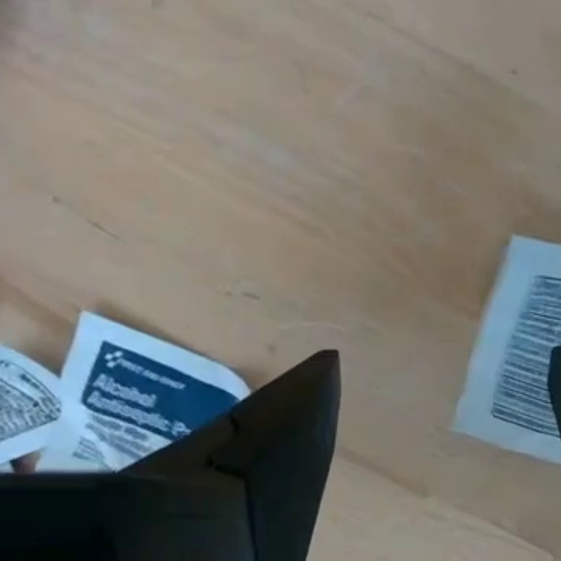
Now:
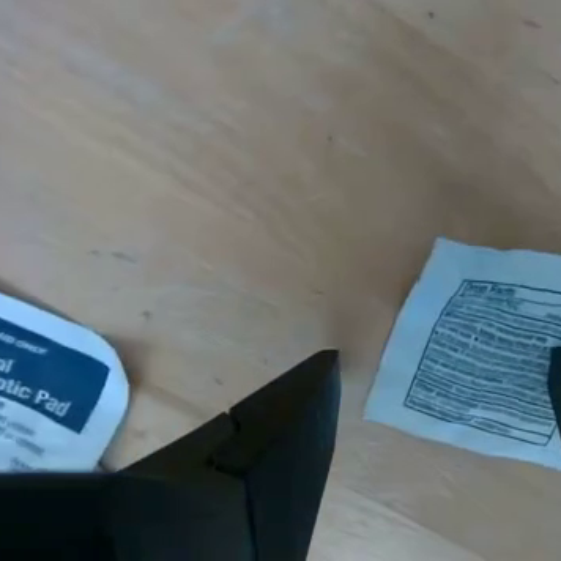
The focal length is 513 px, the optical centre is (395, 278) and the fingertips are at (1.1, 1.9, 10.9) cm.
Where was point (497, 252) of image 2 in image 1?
out of view
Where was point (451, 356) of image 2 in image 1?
[533, 361]
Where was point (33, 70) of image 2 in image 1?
[184, 144]
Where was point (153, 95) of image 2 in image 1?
[280, 156]
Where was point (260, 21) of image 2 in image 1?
[371, 89]
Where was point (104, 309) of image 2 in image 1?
[235, 345]
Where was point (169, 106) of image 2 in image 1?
[293, 164]
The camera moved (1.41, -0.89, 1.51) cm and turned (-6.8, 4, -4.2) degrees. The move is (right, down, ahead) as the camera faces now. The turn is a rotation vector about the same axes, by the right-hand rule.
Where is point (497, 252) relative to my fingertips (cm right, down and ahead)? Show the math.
Same point in image 1: out of view, so can't triangulate
Depth by eye ≈ 10.4 cm
Right of the camera = (x − centre x) × depth ÷ focal length = (497 − 395) × 10.4 ÷ 513 = 2.1 cm
Down from the camera = (y − centre y) × depth ÷ focal length = (252 − 278) × 10.4 ÷ 513 = -0.5 cm
From the fingertips = (right, down, depth) − fingertips = (2.1, -0.5, 10.4) − (1.1, 1.9, 10.9) = (1.0, -2.4, -0.5) cm
Between the fingers? no
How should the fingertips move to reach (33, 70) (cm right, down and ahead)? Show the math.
Same point in image 1: (184, 144)
Lens distortion: small
Corrected for the turn = (184, 144) rotated by (6.8, -4, 4.2) degrees = (144, 53)
Shift in x = 144 − 33 = 111 px
Pixels from centre = 144 − 395 = -251 px
Depth = (focal length × move right − pixels from centre × move ahead) ÷ shift = (513 × 1.41 − (-251) × 1.51) ÷ 111 = (723.33 − (-379.01)) ÷ 111 = 1102.34 ÷ 111 = 9.9 cm
Right of the camera = (x − centre x) × depth ÷ focal length = (33 − 395) × 9.9 ÷ 513 = -7.0 cm
Down from the camera = (y − centre y) × depth ÷ focal length = (70 − 278) × 9.9 ÷ 513 = -4.0 cm
From the fingertips = (right, down, depth) − fingertips = (-7.0, -4.0, 9.9) − (1.1, 1.9, 10.9) = (-8.1, -5.9, -1.0) cm
Between the fingers? no
